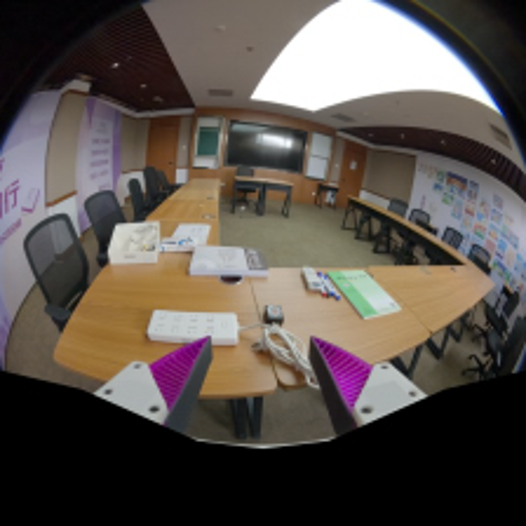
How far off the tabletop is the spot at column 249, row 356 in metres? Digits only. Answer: 0.000
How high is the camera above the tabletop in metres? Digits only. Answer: 0.390
